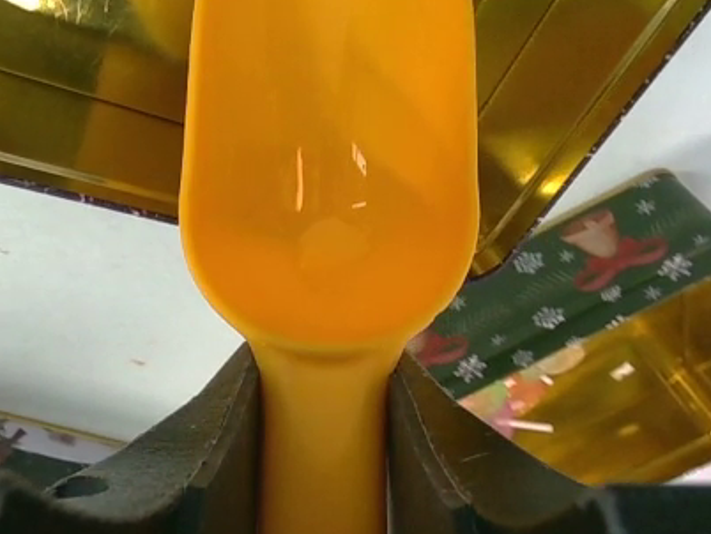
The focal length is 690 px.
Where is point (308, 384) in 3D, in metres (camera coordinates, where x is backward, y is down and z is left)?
(-0.120, 0.021, 0.008)

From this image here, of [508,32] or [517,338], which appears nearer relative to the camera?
[508,32]

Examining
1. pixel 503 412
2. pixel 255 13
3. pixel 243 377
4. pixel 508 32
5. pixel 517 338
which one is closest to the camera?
pixel 243 377

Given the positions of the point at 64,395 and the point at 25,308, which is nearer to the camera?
the point at 25,308

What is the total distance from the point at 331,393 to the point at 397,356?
1.4cm

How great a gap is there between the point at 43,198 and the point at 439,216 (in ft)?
0.444

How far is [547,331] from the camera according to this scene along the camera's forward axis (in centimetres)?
25.2

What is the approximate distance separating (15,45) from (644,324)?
0.313 meters

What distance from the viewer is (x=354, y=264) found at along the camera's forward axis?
125 millimetres

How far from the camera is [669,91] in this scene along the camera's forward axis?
0.838 feet

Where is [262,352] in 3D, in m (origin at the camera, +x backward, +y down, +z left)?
(-0.123, 0.015, 0.017)

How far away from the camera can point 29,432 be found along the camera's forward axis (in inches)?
10.37

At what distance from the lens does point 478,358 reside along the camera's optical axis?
255 mm

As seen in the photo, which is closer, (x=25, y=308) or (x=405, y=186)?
(x=405, y=186)

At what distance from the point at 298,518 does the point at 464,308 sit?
0.542 feet

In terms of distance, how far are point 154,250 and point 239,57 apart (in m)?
0.112

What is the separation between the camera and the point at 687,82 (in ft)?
0.838

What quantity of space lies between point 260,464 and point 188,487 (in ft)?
0.130

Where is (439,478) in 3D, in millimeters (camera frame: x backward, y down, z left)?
(-76, 23, -9)

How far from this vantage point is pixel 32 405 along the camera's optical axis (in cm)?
26.2

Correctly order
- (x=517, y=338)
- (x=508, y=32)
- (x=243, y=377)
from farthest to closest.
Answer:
(x=517, y=338) → (x=508, y=32) → (x=243, y=377)

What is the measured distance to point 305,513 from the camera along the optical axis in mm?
116

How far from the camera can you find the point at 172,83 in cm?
18.1
